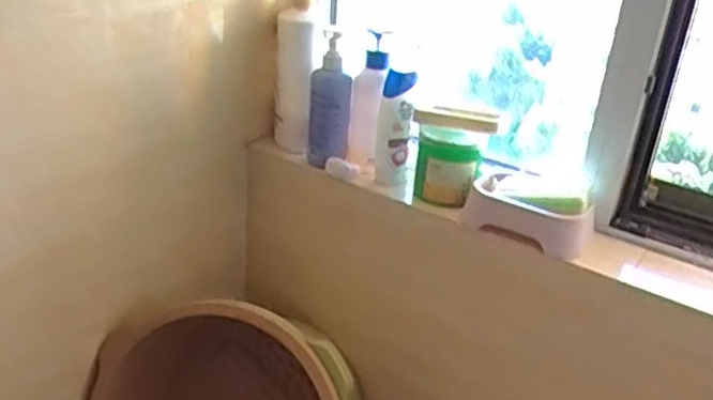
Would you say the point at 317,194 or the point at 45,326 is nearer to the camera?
the point at 45,326

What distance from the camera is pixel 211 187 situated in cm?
120.5

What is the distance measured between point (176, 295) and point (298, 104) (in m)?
0.356

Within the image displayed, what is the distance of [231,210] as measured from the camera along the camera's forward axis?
122.5 cm

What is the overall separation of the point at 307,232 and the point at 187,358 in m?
0.285

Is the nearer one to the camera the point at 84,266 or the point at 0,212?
the point at 0,212

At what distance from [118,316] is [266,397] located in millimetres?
260

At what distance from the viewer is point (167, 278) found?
3.441 feet

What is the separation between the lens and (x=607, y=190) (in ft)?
2.912

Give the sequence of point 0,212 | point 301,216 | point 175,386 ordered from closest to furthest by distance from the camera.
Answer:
1. point 0,212
2. point 175,386
3. point 301,216

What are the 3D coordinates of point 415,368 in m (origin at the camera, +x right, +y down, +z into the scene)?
(0.102, 0.289, 1.176)

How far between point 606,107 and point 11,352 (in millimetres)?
829

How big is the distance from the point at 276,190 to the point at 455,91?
333 mm

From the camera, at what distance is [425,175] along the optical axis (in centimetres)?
96.2

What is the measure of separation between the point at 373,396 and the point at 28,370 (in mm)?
565

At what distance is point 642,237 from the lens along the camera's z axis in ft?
2.886

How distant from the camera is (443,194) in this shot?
948 millimetres

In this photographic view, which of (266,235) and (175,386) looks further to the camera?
(266,235)

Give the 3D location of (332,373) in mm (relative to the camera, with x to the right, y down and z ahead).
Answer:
(-32, 230, 908)

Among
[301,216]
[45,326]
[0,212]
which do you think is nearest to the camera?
[0,212]

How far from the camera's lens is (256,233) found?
123.8cm

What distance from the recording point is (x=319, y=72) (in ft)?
3.354

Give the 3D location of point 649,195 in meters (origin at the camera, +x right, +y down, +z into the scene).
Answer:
(0.392, -0.006, 0.919)
